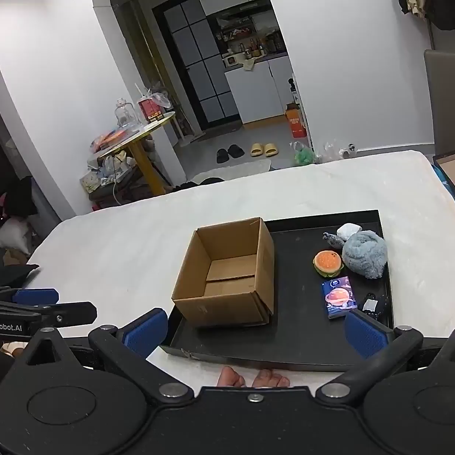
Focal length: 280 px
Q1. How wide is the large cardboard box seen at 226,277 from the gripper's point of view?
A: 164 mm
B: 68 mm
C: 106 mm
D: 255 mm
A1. A

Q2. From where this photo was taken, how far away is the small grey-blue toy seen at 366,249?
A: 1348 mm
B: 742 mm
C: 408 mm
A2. C

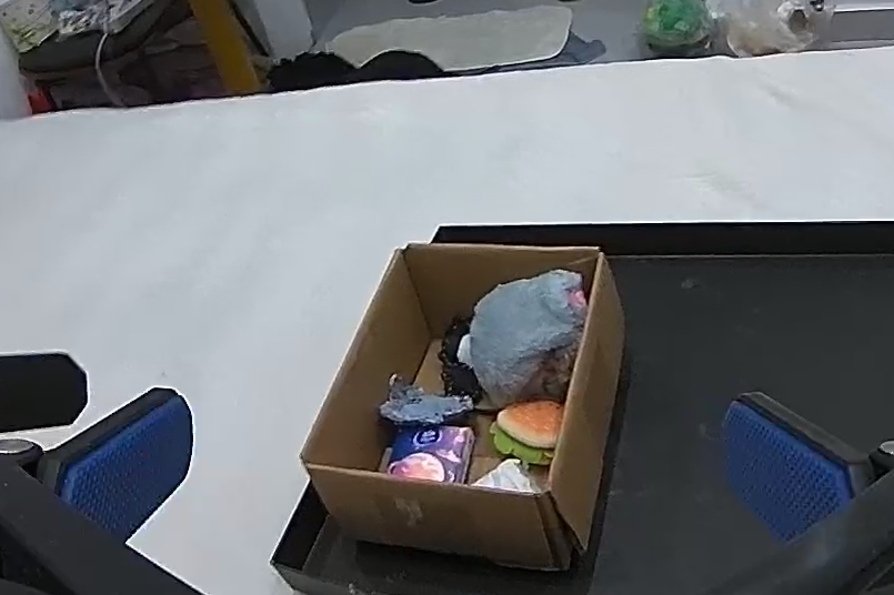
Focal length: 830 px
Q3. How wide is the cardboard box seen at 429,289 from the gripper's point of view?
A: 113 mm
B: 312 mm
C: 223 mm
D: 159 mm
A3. D

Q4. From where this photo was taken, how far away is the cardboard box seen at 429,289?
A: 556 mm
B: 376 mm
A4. A

